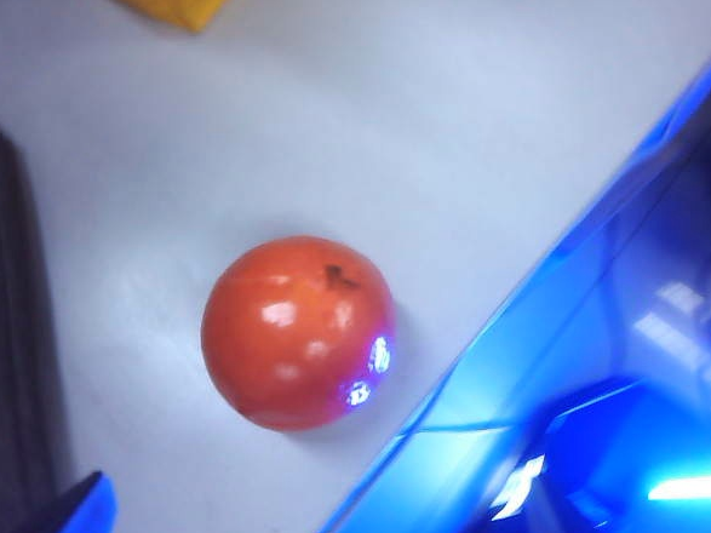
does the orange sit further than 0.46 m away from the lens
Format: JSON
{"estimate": false}
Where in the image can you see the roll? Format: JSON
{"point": null}
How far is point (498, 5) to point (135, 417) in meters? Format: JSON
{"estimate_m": 0.298}
